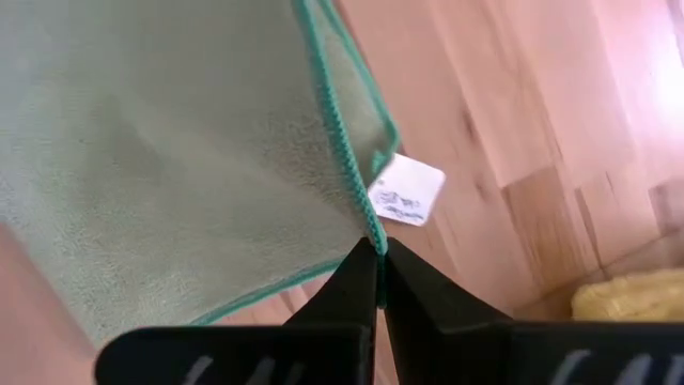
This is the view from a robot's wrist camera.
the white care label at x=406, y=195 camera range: 20.2 centimetres
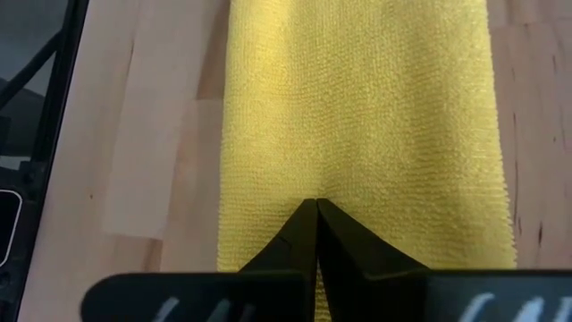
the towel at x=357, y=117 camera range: 11.1 centimetres
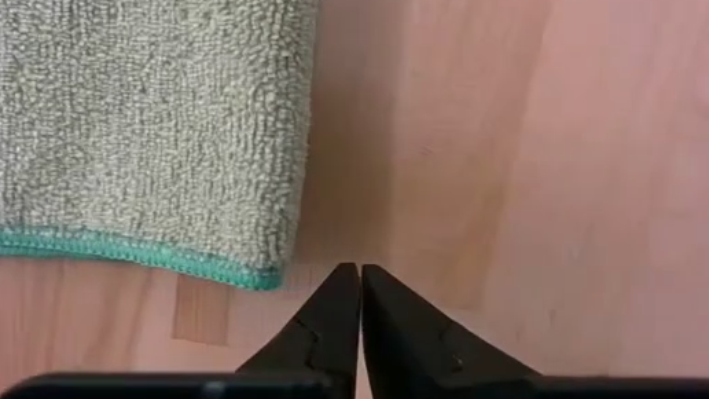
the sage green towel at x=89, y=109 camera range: 11.0 centimetres
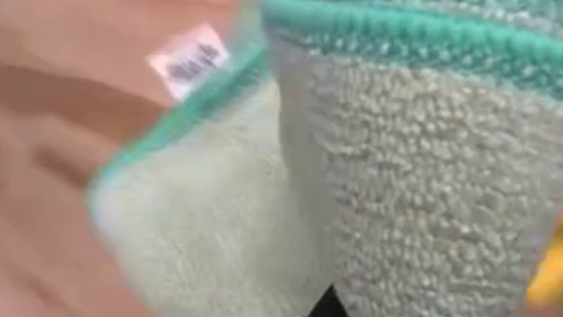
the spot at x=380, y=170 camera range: 7.3 centimetres
